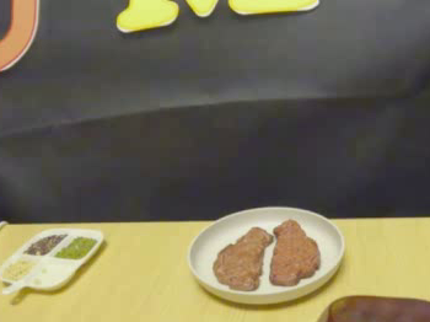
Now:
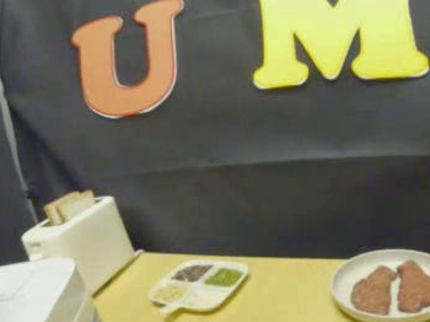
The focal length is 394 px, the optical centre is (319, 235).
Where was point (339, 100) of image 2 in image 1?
[215, 41]
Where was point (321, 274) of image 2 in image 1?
[182, 240]
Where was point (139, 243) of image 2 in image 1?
[0, 215]
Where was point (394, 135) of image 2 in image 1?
[273, 76]
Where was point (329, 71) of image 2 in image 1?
[203, 8]
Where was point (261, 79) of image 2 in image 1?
[125, 21]
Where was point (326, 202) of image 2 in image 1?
[195, 156]
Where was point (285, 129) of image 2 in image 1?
[153, 76]
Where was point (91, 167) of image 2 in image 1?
out of view
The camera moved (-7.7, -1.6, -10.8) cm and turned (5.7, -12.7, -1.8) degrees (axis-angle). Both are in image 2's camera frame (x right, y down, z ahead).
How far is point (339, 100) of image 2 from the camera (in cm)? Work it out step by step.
In image 1: (215, 41)
Lens distortion: too large to triangulate
Depth ~ 73.9 cm
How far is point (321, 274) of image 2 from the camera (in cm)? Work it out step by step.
In image 1: (182, 240)
Lens distortion: too large to triangulate
Depth ~ 71.2 cm
